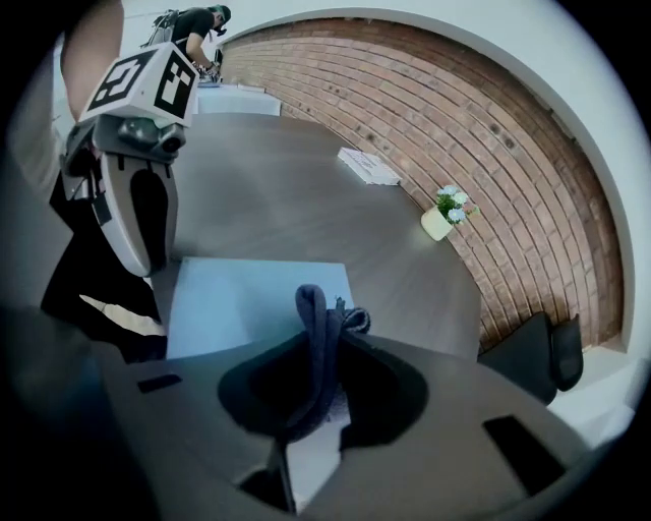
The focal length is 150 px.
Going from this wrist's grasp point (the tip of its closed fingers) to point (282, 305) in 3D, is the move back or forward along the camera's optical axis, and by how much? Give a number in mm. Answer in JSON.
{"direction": "forward", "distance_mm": 59}

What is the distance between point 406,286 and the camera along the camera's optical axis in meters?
0.28

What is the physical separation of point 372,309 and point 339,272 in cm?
7.9

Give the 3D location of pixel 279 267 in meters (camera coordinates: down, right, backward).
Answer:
(0.011, -0.057, -0.190)

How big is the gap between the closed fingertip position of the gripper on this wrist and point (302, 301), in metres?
0.02

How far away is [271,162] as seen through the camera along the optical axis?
1.051 ft

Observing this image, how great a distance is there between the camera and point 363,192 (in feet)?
1.35

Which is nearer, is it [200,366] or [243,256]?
[200,366]

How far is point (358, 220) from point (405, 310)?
0.682ft

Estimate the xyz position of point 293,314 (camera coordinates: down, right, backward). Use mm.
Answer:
(64, -35, -165)

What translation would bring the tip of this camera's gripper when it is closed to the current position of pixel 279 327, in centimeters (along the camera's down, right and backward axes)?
(2.0, -4.1, -4.5)

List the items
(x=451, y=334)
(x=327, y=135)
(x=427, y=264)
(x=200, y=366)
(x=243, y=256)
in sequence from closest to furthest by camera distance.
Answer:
(x=200, y=366), (x=243, y=256), (x=451, y=334), (x=427, y=264), (x=327, y=135)

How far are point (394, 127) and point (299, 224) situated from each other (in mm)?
661

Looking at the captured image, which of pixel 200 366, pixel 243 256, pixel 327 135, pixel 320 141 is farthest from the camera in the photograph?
pixel 327 135

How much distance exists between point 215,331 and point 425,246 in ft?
1.69

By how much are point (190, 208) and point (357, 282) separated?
28.6 cm

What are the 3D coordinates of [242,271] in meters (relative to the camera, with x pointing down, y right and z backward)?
(0.015, -0.096, -0.168)

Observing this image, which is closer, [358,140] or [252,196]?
[252,196]

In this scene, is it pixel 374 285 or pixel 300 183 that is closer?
pixel 374 285

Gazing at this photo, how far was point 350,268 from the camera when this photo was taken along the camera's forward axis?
0.25 m

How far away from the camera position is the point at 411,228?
0.43 metres

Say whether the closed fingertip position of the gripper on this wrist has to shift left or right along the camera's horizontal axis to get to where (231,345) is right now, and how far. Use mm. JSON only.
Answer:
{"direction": "left", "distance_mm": 83}

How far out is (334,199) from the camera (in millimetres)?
333

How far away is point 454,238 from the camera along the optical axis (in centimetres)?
52.3

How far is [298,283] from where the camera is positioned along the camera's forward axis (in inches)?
7.41

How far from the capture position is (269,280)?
0.17m

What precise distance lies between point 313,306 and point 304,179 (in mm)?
316
